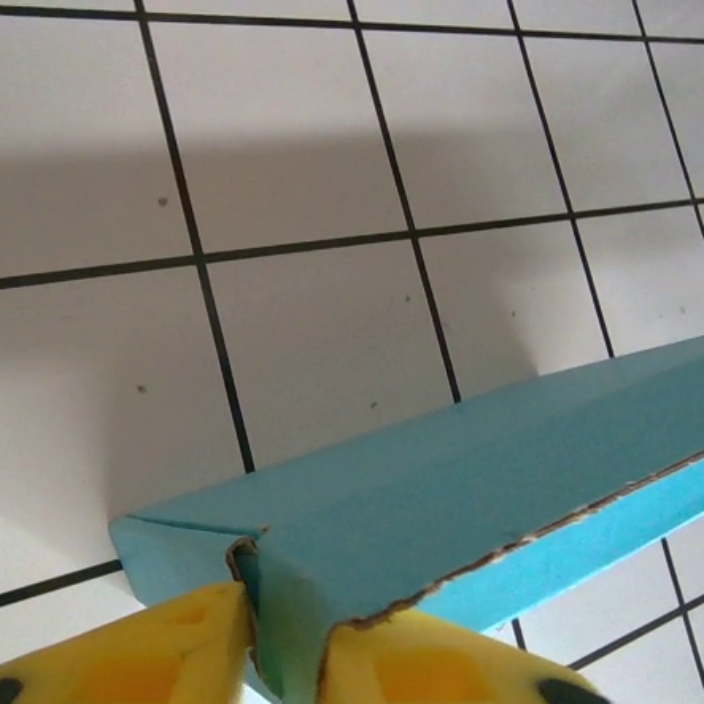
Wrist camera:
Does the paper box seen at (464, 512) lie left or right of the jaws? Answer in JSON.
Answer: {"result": "right"}
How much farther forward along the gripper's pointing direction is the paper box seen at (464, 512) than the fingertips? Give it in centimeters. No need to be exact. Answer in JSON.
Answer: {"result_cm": 1}
